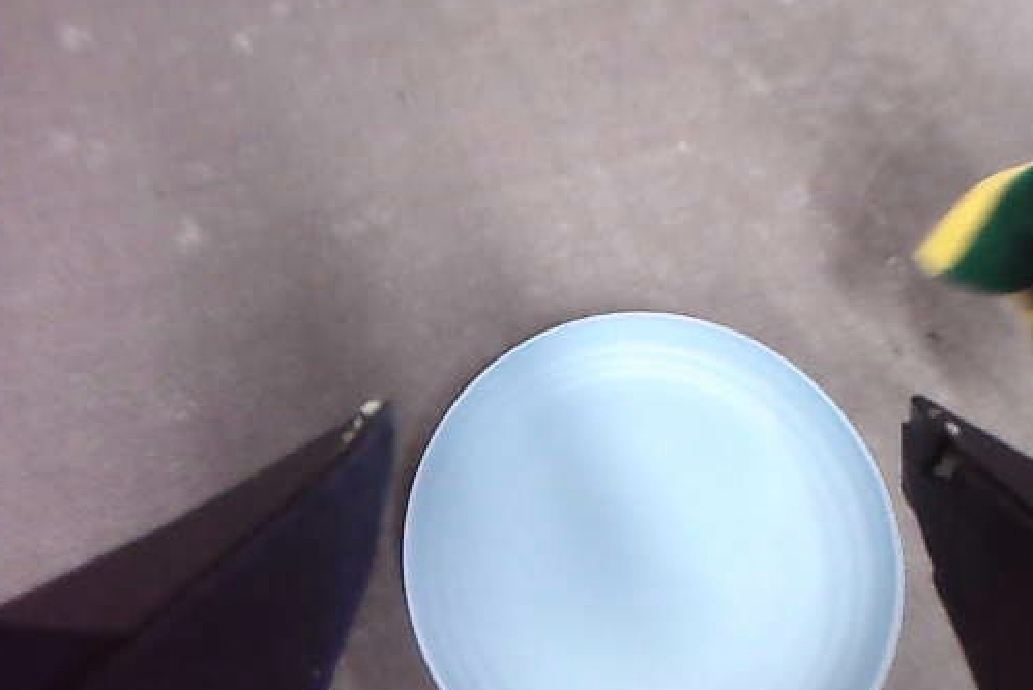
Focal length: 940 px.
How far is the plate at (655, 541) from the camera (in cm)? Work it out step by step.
Physical span ≈ 20.5 cm
Edge pixels: (406, 525), (895, 525)
Span in the image = 895 − 406 = 489 px
Depth = focal length × physical span ÷ span in the image = 940 × 20.5 ÷ 489 = 39.4 cm
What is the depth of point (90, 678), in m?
0.070
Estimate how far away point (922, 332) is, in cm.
49.3
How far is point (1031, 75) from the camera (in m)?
0.638
